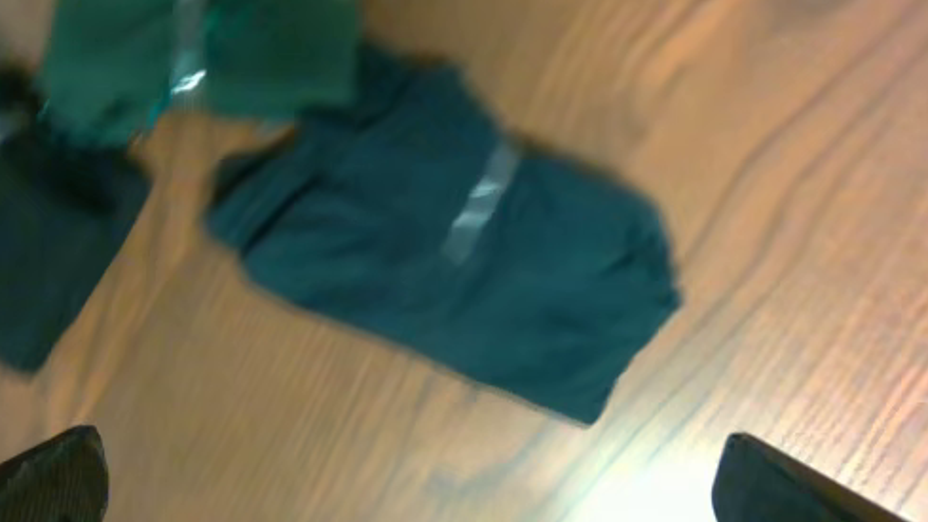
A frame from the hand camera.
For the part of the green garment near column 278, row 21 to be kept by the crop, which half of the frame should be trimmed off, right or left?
right
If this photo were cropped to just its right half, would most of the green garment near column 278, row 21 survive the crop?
no
